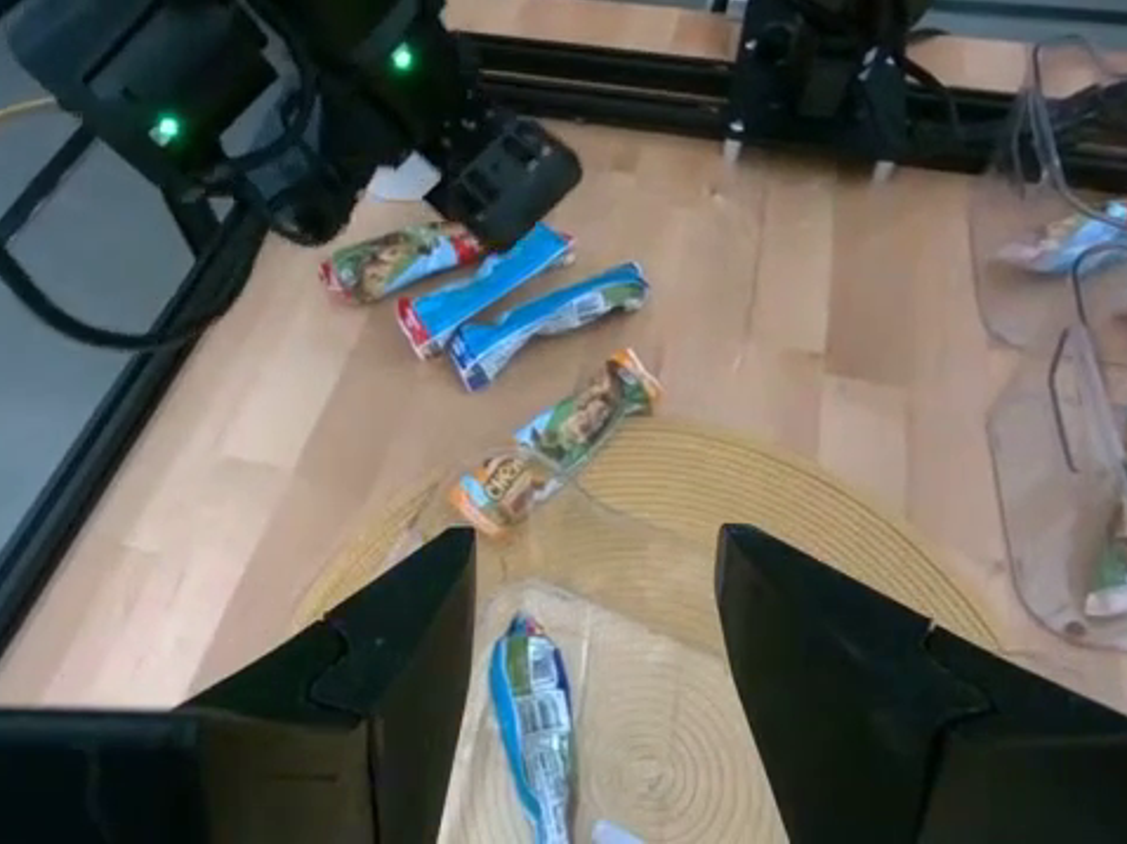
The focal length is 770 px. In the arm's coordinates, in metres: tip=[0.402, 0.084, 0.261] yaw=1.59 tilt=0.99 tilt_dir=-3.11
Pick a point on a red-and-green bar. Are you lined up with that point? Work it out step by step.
Red-and-green bar: pixel (385, 262)
Spot straight below the gripper: (541, 843)
Offset right in the picture ≈ -0.092 m
Offset up in the picture ≈ 0.330 m
Picture right, in the arm's axes = (cos(yaw), sin(yaw)) = (cos(1.59), sin(1.59)) = (-0.019, 1.000)
Picture up, in the arm's axes = (-sin(yaw), cos(yaw)) = (-1.000, -0.019)
Move = offset right × picture right + offset up × picture up = -0.092 × (-0.019, 1.000) + 0.330 × (-1.000, -0.019) = (-0.328, -0.098) m
Goal = tip + move = (0.402, 0.084) + (-0.328, -0.098) = (0.074, -0.014) m
Length of the move = √((-0.328)² + (-0.098)²) = 0.342 m
Lined up (within 0.02 m)? 0.342 ≥ 0.02, so no
